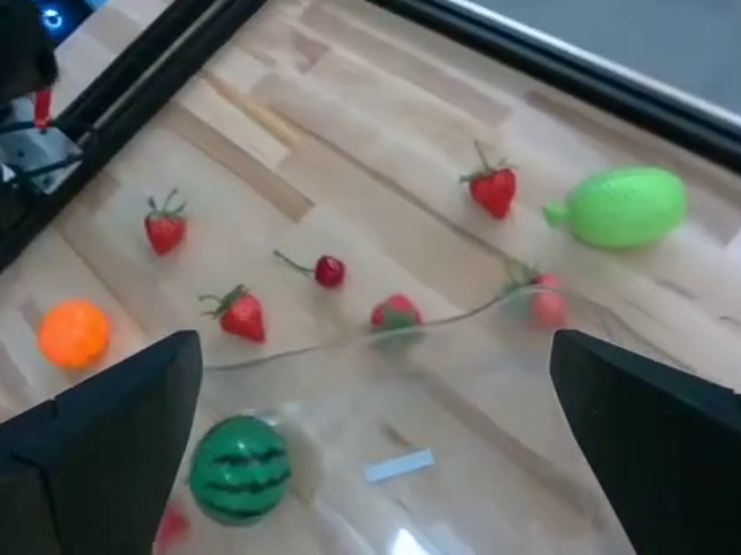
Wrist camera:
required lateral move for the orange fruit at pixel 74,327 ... left
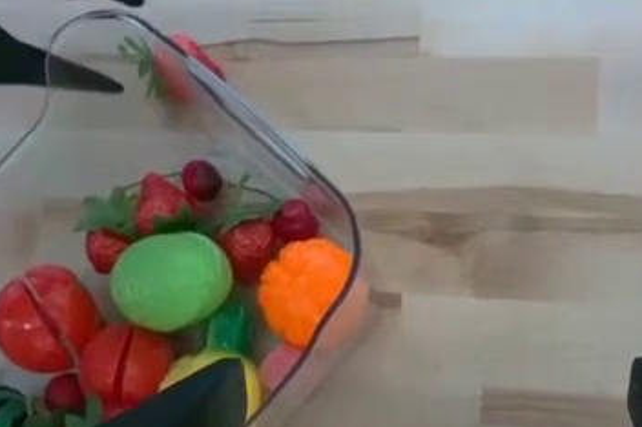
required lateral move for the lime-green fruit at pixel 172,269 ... left
